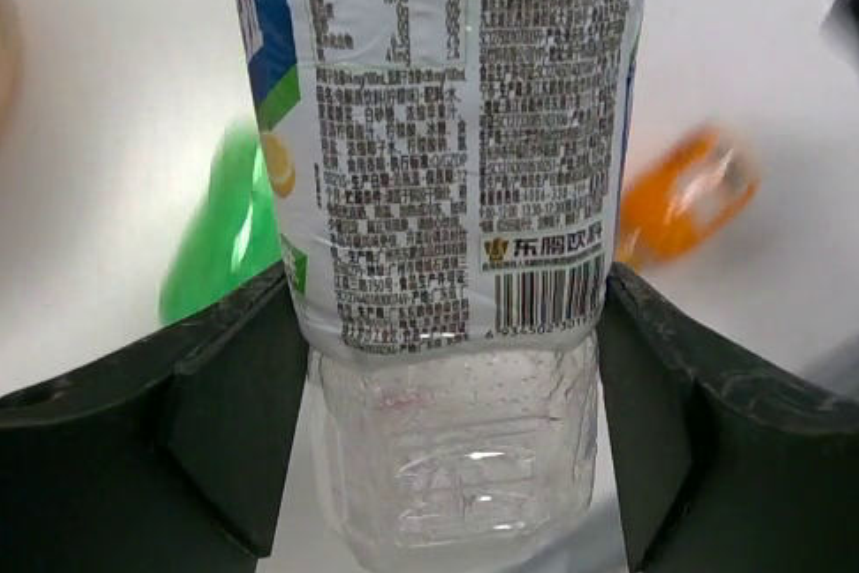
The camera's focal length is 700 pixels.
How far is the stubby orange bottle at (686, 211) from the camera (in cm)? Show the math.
Physical size ≈ 5.9 cm
Opposite edges: (651, 169), (708, 236)
Size in the image = √((708 − 651)² + (236 − 169)²) = 88 px
Distance = focal length × physical size / size in the image = 700 × 5.9 / 88 = 46.9 cm
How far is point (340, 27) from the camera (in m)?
0.091
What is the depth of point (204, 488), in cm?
9.0
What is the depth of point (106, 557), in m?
0.070
